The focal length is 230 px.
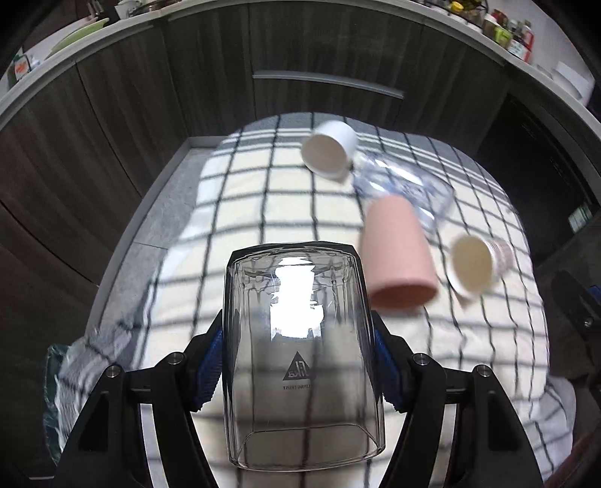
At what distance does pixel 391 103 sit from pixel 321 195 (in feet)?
2.464

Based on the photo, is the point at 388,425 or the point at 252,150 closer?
the point at 388,425

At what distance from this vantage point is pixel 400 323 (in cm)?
21.2

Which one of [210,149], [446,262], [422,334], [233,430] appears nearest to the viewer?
[233,430]

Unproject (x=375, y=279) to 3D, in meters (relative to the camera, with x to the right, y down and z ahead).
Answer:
(0.062, 0.019, 0.177)

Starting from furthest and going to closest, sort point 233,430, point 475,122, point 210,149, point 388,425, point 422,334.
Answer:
1. point 210,149
2. point 475,122
3. point 422,334
4. point 388,425
5. point 233,430

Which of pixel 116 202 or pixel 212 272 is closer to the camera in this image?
pixel 212 272

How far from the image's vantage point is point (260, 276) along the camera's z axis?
9.2cm

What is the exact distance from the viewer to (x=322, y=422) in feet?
0.215

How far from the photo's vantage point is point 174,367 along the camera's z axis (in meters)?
0.066

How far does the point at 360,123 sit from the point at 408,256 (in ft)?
1.119

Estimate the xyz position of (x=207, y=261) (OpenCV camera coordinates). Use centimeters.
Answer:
(-9.8, 0.7, 23.8)

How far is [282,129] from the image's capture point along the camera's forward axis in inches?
14.47

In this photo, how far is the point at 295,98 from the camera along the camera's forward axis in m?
0.779

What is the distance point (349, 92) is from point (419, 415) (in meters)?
0.962

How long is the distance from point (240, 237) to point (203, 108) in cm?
95.7

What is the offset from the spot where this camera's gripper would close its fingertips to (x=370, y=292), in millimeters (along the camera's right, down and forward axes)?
(59, -4, 49)

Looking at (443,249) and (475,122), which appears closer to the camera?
(443,249)

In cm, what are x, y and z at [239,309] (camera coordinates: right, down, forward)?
(-2.3, 2.2, 8.8)

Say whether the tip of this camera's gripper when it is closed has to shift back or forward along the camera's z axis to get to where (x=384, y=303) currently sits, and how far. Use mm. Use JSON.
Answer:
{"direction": "forward", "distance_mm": 79}

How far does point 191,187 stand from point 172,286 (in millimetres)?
881

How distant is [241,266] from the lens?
0.312 ft

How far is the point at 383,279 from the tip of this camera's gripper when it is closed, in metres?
0.080

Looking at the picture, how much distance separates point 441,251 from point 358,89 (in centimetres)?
76.7

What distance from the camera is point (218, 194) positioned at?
28.6 cm

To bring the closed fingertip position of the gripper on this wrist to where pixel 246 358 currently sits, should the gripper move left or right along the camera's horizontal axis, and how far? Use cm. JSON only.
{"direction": "left", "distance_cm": 1.9}

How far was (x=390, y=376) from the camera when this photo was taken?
0.071 meters
